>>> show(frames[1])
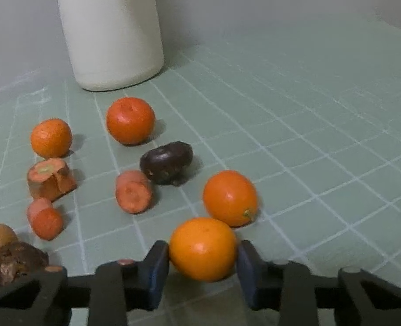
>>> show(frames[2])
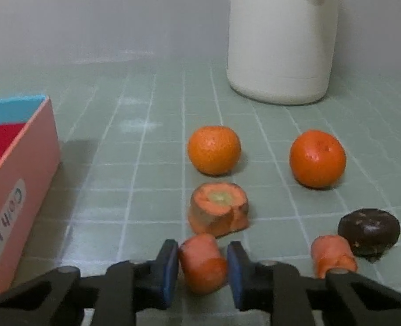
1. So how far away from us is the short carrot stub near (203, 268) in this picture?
That's 0.140 m.
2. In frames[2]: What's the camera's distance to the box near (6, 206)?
0.148 m, roughly.
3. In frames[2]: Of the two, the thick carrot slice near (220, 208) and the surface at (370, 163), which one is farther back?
The surface at (370, 163) lies farther out.
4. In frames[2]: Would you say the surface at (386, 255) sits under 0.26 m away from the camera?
Yes
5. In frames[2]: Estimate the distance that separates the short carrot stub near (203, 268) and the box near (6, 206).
The distance is about 0.106 m.
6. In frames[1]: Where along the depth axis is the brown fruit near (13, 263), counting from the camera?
0.143 m from the camera.
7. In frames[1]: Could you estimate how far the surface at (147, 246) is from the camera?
Looks like 0.178 m.
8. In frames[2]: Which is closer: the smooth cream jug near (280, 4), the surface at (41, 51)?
The closer one is the smooth cream jug near (280, 4).
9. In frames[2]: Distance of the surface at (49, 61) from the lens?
It's 0.453 m away.
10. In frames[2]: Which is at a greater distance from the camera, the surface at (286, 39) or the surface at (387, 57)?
The surface at (387, 57) lies farther out.
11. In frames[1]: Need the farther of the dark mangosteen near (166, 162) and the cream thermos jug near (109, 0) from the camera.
The cream thermos jug is more distant.
